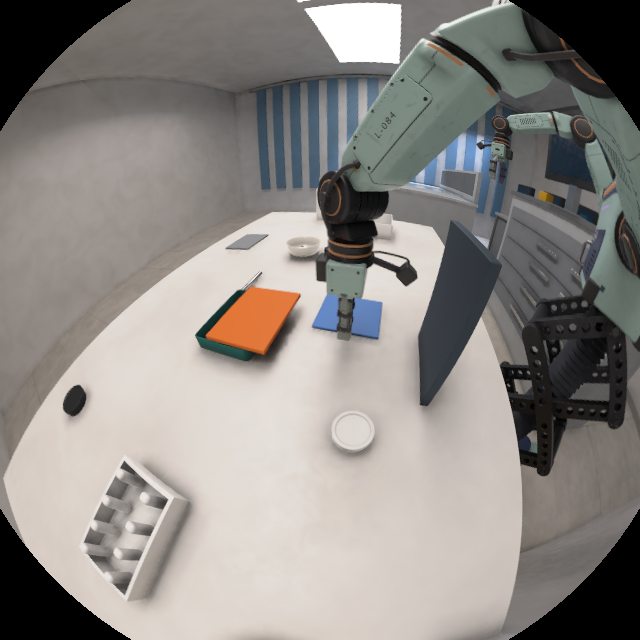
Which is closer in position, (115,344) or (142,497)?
(142,497)

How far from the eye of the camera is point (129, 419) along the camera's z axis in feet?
0.901

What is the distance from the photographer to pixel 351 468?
250 mm

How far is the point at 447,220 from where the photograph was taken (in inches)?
80.79

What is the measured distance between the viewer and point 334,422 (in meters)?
0.284

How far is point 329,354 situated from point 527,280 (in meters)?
1.757

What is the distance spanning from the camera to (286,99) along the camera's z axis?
306.4 centimetres

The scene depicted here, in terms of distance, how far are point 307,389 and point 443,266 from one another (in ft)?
0.982

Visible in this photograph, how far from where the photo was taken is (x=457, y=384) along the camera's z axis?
0.343m

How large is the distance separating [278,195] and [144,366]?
525.1 centimetres

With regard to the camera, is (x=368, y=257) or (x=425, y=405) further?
(x=425, y=405)

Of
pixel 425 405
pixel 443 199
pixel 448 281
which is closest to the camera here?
pixel 448 281

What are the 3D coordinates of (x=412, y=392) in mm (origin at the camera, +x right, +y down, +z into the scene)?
(155, 122, 340)

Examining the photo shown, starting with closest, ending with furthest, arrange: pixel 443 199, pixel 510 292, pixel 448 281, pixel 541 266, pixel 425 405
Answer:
pixel 448 281
pixel 425 405
pixel 541 266
pixel 510 292
pixel 443 199

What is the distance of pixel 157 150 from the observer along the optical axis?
2166 millimetres

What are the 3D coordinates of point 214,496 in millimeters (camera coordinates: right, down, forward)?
(-140, 234, 208)

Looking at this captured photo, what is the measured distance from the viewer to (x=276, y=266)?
70.1 centimetres

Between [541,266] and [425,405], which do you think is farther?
[541,266]

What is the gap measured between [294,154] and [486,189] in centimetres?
410.6

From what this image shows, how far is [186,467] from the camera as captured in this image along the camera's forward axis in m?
0.234

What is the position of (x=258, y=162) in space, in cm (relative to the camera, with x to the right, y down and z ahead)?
(-143.2, -366.7, 417.8)

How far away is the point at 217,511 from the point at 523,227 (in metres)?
2.261

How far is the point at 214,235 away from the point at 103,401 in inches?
156.00
